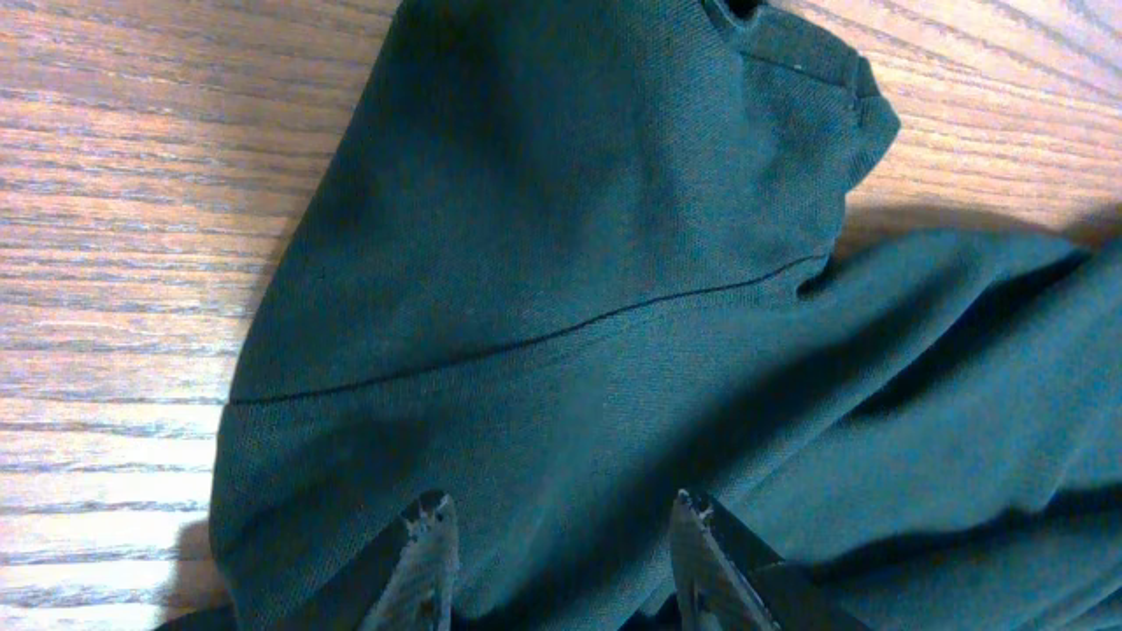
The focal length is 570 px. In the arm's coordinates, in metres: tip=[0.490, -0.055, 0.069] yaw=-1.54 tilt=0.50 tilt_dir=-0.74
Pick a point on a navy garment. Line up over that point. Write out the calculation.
Navy garment: pixel (567, 335)
Spot straight below the gripper: (477, 414)
Offset right in the image ≈ 0.026 m
Offset up in the image ≈ 0.021 m
Image right, in the arm's axes = (cos(yaw), sin(yaw)) = (cos(-1.54), sin(-1.54)) = (0.031, -1.000)
Image up, in the arm's axes = (-sin(yaw), cos(yaw)) = (1.000, 0.031)
Move = offset right * image right + offset up * image up = 0.026 * (0.031, -1.000) + 0.021 * (1.000, 0.031) = (0.022, -0.025) m
Goal = tip + move = (0.490, -0.055) + (0.022, -0.025) = (0.512, -0.080) m
Distance to move = sqrt(0.022^2 + (-0.025)^2) = 0.033 m
Lined up before the move (within 0.02 m)? 0.033 >= 0.02, so no
